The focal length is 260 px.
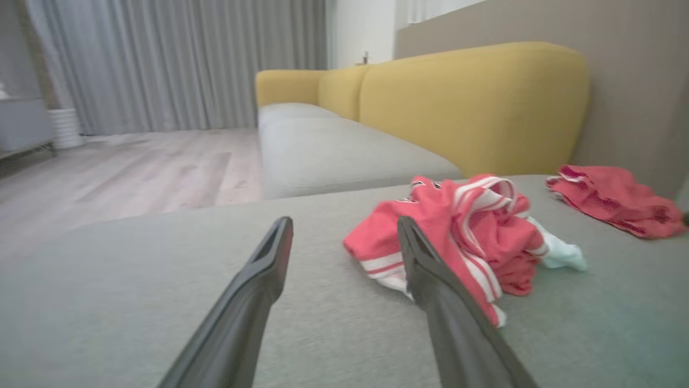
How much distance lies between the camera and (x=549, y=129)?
70.5 cm

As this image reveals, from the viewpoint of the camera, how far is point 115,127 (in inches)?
119.26

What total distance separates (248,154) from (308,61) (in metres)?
1.953

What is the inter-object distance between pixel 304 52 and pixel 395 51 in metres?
2.037

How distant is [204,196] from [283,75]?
1.735 m

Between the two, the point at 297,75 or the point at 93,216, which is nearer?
the point at 93,216

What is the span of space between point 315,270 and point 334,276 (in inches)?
0.82

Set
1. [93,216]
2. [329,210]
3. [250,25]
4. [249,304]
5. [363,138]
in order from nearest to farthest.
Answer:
1. [249,304]
2. [329,210]
3. [363,138]
4. [93,216]
5. [250,25]

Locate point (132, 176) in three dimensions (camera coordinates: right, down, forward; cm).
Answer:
(-139.3, -19.3, 168.9)

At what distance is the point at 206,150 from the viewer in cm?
234.4

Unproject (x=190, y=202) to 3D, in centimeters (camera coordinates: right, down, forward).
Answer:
(-79.5, -1.8, 134.9)

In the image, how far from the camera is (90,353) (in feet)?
0.618

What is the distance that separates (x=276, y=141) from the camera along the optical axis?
1.021 meters

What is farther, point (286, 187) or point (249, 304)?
point (286, 187)

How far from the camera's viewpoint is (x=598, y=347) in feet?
0.658

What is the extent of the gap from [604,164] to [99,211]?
6.617ft

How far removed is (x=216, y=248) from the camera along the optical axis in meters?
0.310

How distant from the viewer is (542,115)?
26.86 inches

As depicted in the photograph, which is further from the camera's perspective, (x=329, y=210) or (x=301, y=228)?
(x=329, y=210)

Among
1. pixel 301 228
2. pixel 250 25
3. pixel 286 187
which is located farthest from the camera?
pixel 250 25

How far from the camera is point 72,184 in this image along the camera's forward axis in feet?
5.146

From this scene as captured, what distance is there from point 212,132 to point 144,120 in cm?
86.9

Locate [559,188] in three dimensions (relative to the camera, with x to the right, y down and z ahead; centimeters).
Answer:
(36.4, -3.0, 43.6)
